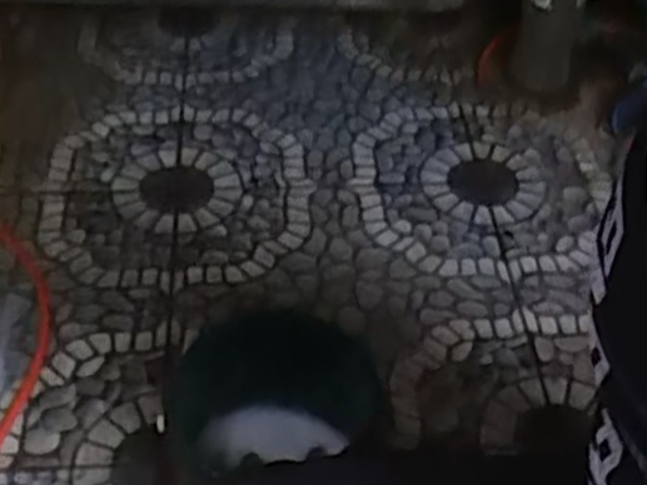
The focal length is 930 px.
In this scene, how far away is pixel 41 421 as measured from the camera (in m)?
0.94

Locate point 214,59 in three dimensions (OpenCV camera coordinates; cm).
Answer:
(-16.2, -27.4, 137.2)

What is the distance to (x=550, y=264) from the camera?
1107 millimetres

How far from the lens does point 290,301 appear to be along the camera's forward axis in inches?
41.43

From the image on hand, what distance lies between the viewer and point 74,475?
899 millimetres

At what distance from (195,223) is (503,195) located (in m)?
0.39

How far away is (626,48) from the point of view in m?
1.34

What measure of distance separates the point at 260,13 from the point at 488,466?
1.06 m

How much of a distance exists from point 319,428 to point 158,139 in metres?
0.53

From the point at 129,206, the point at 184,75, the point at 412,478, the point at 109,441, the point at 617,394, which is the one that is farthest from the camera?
the point at 184,75

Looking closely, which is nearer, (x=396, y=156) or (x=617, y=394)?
(x=617, y=394)

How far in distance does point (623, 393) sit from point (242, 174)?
3.063 feet

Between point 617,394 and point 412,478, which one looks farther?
point 412,478

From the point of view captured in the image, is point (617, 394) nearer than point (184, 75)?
Yes

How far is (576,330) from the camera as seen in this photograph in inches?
40.61

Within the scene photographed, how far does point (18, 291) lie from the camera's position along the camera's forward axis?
41.36 inches

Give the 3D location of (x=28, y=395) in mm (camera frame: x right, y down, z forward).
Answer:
(-306, 158, 971)

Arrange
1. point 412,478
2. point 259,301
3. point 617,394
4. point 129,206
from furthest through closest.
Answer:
1. point 129,206
2. point 259,301
3. point 412,478
4. point 617,394

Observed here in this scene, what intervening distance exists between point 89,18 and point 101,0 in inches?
2.18

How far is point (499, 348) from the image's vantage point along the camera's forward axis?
40.19 inches

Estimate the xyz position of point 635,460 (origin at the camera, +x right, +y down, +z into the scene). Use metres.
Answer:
(0.105, 0.074, 0.317)

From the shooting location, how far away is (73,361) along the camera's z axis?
39.08 inches

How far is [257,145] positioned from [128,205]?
198 mm
